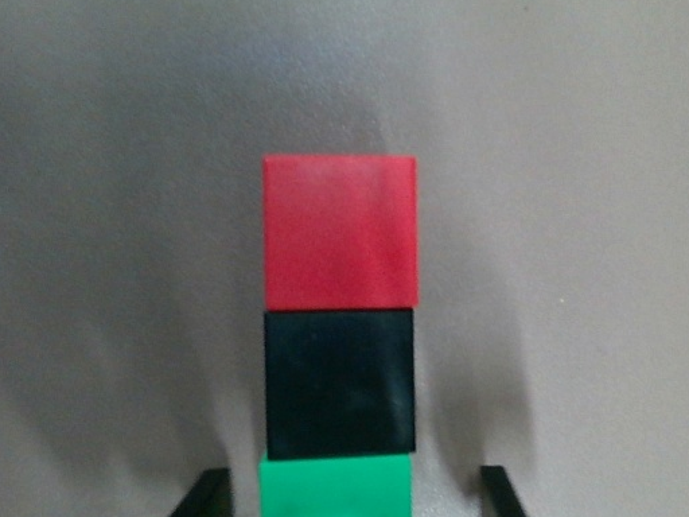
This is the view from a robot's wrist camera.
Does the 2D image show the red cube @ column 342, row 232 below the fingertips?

no

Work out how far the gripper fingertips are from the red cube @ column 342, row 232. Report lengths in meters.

0.088

